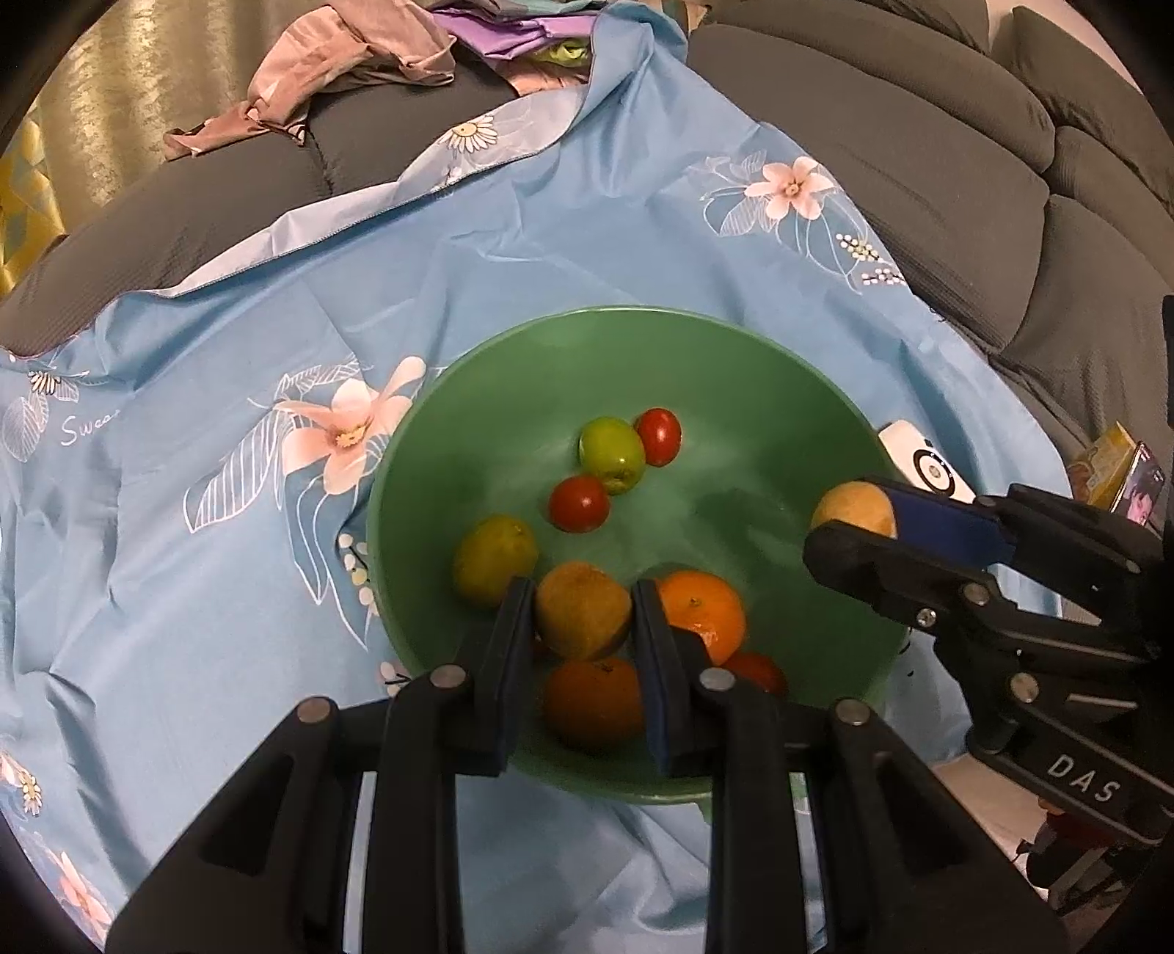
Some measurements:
> Quick check: width of the brownish-yellow round fruit located at (582, 618)? Answer in a sentence.
I'd estimate 23 millimeters.
> Work out how far the wide green plastic bowl located at (514, 368) is from the camera's viewpoint. Tell me briefly.
Close to 202 millimeters.
> The light-blue flowered cloth located at (221, 588) or the brownish-yellow round fruit located at (582, 618), farther from camera? Answer in a sentence.
The light-blue flowered cloth is further away.
